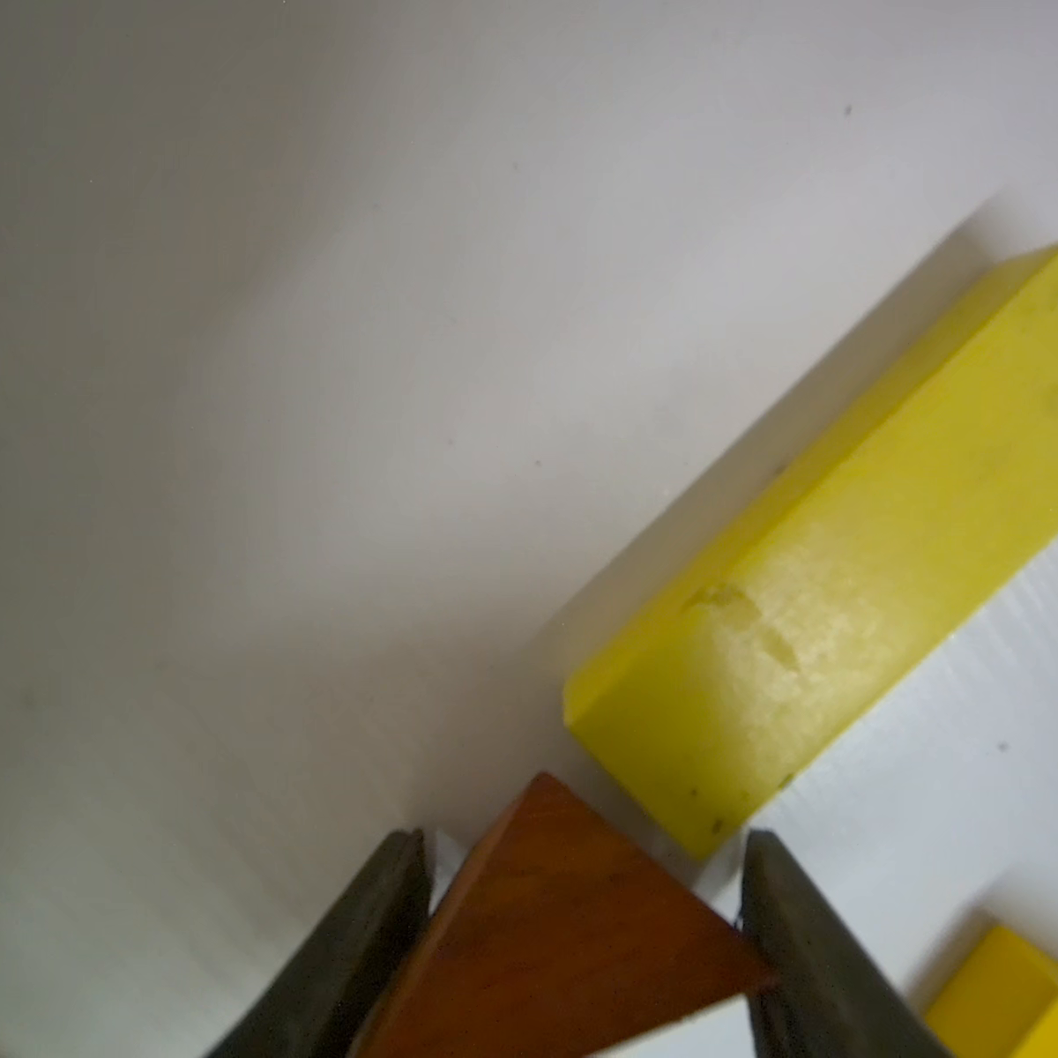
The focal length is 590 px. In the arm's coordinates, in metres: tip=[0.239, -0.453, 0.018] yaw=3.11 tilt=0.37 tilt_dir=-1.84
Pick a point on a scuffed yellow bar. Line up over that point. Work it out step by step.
Scuffed yellow bar: pixel (873, 551)
Going straight down, the gripper lands at: (582, 852)
Offset right in the image ≈ 0.037 m
Offset up in the image ≈ 0.049 m
Image right, in the arm's axes = (cos(yaw), sin(yaw)) = (cos(3.11), sin(3.11)) = (-1.000, 0.032)
Image up, in the arm's axes = (-sin(yaw), cos(yaw)) = (-0.032, -1.000)
Move = offset right · image right + offset up · image up = 0.037 · (-1.000, 0.032) + 0.049 · (-0.032, -1.000) = (-0.039, -0.048) m
Goal = tip + move = (0.239, -0.453) + (-0.039, -0.048) = (0.200, -0.501) m
Distance to move = √((-0.039)² + (-0.048)²) = 0.062 m
Lined up already (within 0.02 m)? 0.062 ≥ 0.02, so no
